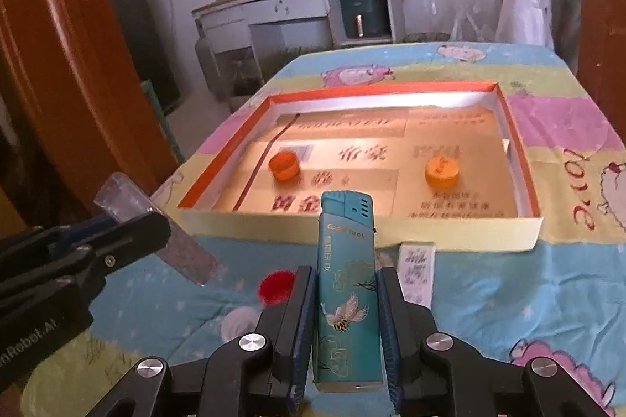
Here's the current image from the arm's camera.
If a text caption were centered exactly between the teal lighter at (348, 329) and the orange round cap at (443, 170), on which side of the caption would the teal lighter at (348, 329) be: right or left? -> left
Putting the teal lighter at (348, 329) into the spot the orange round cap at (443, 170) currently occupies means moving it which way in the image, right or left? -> right
